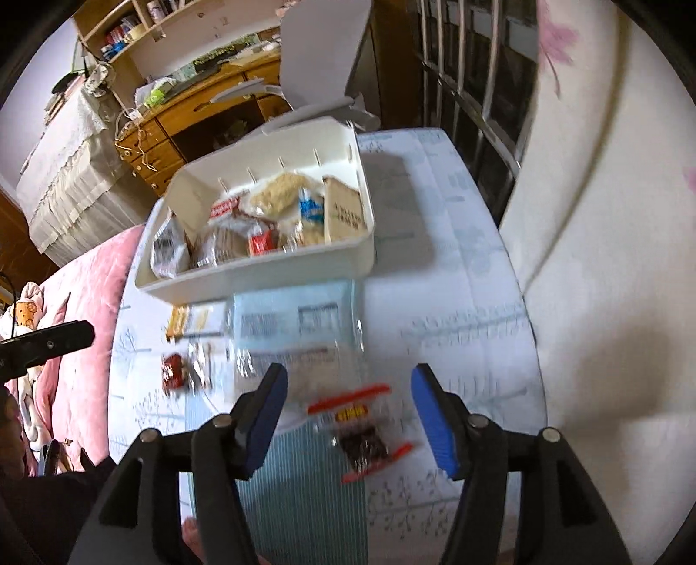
As far as I can tell, the point at <466, 233> is 12.5 inches from the camera.
The point at <466, 233> and the point at <555, 386> sit about 8.6 inches from each other.
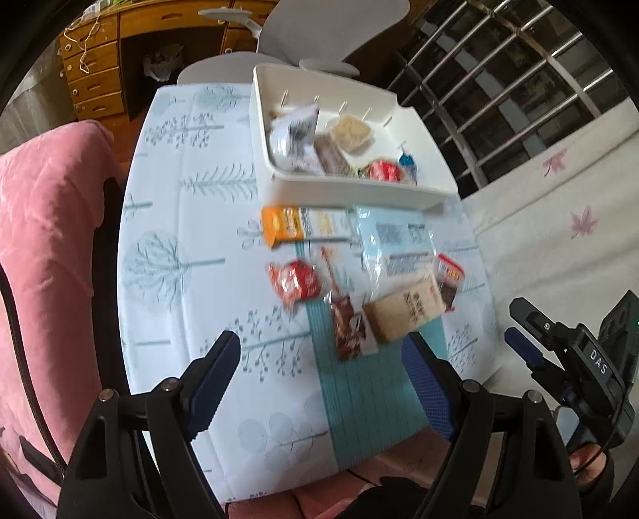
As far as I can tell, the point at <193, 218> is 11.0 inches from the camera.
The point at <182, 84> and the point at <148, 244> sit about 27.1 inches from each other.
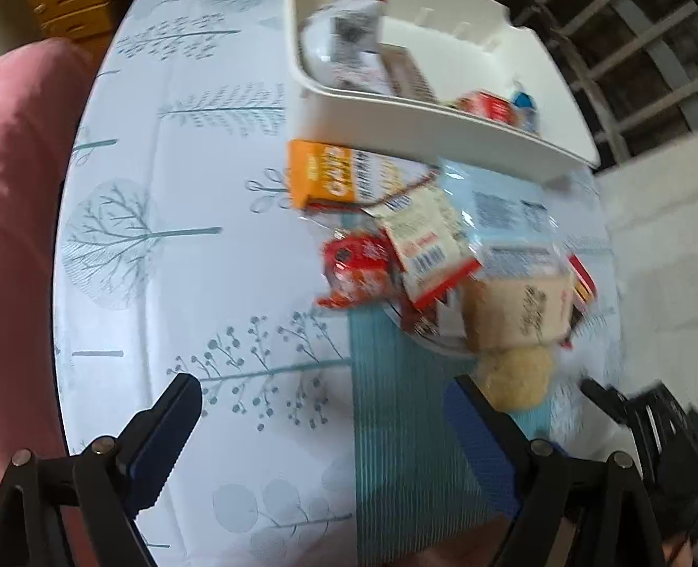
As far as I can tell, the point at <521, 447> is 2.8 inches from the camera.
The point at <281, 474> and the point at <312, 352> sit about 3.8 inches from each other.
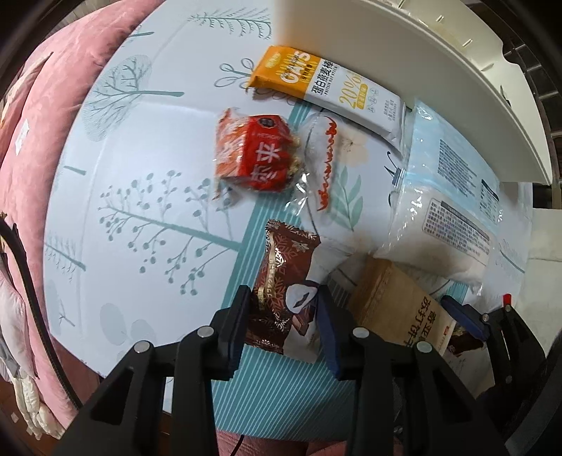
As far as I can tell, the point at <355, 144> is 5.8 inches from the camera.
The point at <197, 81> and the point at <360, 178> sit about 6.1 inches from each other.
